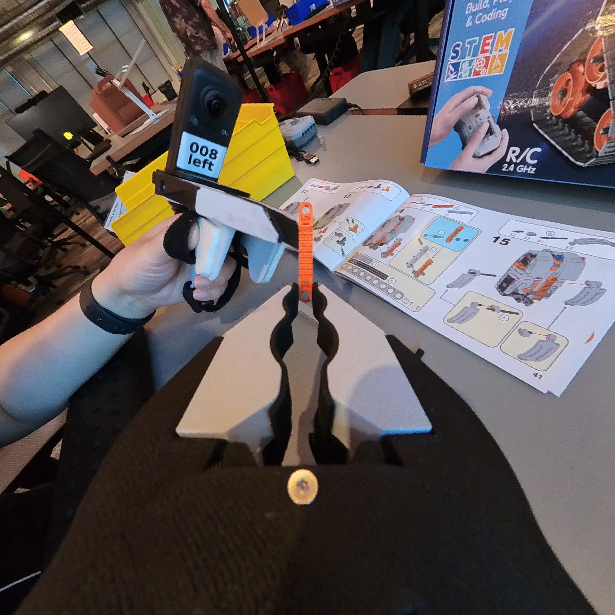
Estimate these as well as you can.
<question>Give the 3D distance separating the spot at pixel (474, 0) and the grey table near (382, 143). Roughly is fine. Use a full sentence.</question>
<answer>Between the spot at pixel (474, 0) and the grey table near (382, 143), the distance is 19 cm.</answer>
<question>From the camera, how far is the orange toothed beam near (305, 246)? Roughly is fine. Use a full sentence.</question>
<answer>The orange toothed beam near (305, 246) appears at a camera distance of 14 cm.</answer>
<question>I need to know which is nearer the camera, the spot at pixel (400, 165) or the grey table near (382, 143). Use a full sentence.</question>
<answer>Of the spot at pixel (400, 165) and the grey table near (382, 143), the shallower in depth is the spot at pixel (400, 165).</answer>
